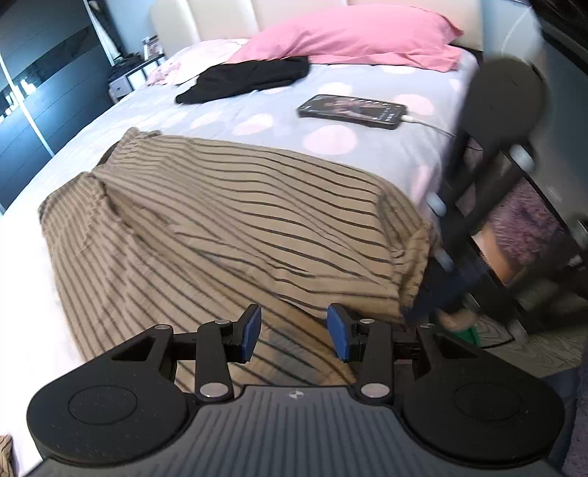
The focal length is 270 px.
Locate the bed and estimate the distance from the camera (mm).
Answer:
(256,110), 454 mm

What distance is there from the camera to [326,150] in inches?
12.54

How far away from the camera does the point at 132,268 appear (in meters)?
0.241

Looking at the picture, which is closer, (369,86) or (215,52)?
(369,86)

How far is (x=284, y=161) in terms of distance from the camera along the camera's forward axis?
0.291m

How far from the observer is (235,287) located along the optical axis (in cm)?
21.1

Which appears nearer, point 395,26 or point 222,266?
point 222,266

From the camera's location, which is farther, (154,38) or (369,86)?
(154,38)

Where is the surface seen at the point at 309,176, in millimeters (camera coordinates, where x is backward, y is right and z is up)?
(-269, 13, 67)

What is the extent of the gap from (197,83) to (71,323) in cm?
71.1

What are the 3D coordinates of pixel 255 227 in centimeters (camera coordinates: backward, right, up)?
(-24.3, -3.6, 1.4)

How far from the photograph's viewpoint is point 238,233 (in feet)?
0.794

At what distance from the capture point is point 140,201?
0.297m

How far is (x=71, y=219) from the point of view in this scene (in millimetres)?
342

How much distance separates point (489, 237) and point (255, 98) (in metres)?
0.532

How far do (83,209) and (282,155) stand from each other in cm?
33.8

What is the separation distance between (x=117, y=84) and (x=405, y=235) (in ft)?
7.273

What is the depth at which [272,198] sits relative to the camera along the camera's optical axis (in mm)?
260
